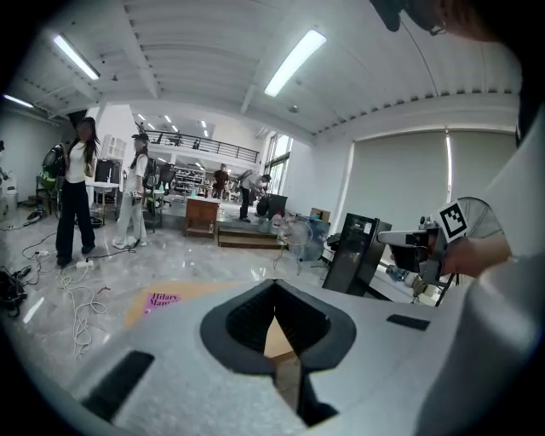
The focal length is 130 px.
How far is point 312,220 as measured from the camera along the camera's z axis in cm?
221.7

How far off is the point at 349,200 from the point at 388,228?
130.8 cm

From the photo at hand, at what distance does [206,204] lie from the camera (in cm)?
222.7

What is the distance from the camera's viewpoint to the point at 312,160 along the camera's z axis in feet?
10.348

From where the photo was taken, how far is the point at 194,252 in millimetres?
1779

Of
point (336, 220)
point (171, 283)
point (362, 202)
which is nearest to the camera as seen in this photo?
point (171, 283)

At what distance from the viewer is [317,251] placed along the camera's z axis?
2.396 m

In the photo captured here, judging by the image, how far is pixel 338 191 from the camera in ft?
7.769

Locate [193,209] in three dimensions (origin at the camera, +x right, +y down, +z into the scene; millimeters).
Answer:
(-1445, -118, 2153)

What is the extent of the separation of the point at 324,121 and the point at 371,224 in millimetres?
2488

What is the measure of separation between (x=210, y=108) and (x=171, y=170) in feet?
6.083

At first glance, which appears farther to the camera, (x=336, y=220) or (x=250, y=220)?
(x=250, y=220)

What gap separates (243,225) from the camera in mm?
2996

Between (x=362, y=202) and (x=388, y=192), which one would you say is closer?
(x=388, y=192)

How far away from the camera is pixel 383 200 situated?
1.703m

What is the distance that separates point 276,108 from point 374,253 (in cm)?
304.0

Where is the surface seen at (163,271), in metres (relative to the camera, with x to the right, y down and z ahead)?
(-1.273, 0.660, 1.174)
